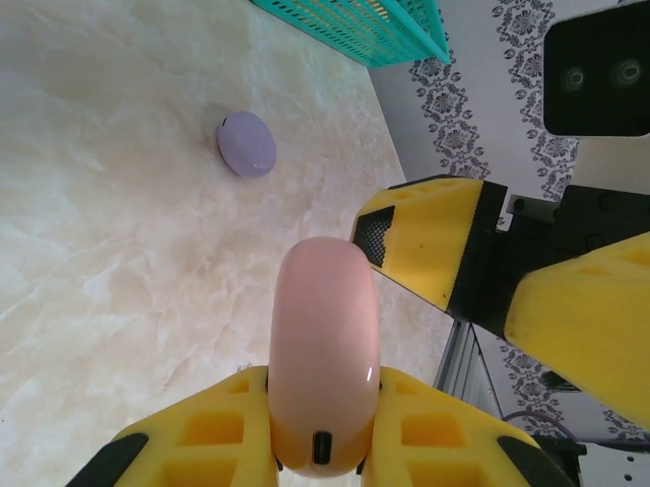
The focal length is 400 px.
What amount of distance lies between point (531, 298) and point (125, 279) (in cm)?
18.7

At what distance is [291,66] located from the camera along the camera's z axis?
1.296ft

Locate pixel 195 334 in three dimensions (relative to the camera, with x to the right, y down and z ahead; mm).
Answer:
(-71, 51, 231)

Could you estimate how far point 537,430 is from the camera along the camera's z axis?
0.736m

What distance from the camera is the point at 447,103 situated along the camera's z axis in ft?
2.042

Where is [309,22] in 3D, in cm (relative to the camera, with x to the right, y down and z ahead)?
(-0.9, -22.9, 40.5)

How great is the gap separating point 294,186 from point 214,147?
89mm

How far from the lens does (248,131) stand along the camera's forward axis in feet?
0.928

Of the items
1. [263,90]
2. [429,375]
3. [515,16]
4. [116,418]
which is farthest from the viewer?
[515,16]

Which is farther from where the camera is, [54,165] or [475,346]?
[475,346]

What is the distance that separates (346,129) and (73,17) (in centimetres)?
30.6

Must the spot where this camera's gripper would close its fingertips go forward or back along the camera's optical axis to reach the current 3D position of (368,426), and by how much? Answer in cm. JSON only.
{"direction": "back", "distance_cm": 2.6}

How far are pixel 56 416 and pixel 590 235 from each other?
8.72 inches

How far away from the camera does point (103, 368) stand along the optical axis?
0.603 ft

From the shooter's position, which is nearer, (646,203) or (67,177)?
(646,203)

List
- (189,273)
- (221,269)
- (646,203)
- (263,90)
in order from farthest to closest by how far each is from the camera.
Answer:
1. (263,90)
2. (221,269)
3. (189,273)
4. (646,203)

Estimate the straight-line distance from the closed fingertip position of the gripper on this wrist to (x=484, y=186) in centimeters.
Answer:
11.4

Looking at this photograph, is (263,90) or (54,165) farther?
(263,90)

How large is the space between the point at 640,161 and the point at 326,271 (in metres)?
0.142

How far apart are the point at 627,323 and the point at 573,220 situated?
0.279 feet

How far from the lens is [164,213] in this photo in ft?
0.758

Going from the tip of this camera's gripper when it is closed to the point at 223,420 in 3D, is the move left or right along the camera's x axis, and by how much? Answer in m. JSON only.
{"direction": "left", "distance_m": 0.018}

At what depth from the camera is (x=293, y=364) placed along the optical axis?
0.224 ft

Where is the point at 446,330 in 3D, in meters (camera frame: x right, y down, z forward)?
(0.195, 0.127, 0.608)

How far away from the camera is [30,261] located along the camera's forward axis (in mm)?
169

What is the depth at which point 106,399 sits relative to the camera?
182mm

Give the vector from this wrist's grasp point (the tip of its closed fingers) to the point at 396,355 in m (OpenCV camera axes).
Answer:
(0.086, 0.087, 0.350)
